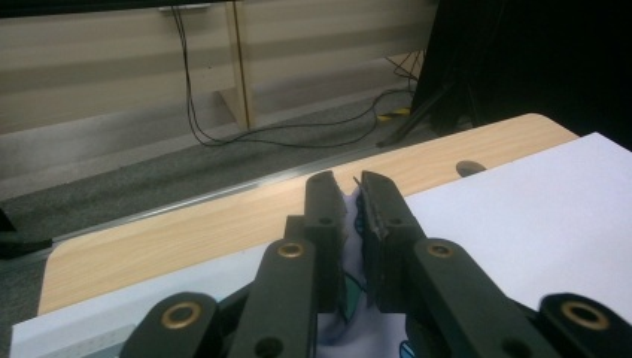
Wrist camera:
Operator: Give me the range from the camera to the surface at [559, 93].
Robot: 44.0 in
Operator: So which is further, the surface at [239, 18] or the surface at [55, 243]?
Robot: the surface at [239, 18]
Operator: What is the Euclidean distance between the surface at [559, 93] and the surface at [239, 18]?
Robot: 46.7 in
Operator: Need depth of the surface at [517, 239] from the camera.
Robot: 14.4 in
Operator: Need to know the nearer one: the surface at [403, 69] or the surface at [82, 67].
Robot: the surface at [82, 67]
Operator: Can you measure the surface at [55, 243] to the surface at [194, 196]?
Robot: 17.9 in
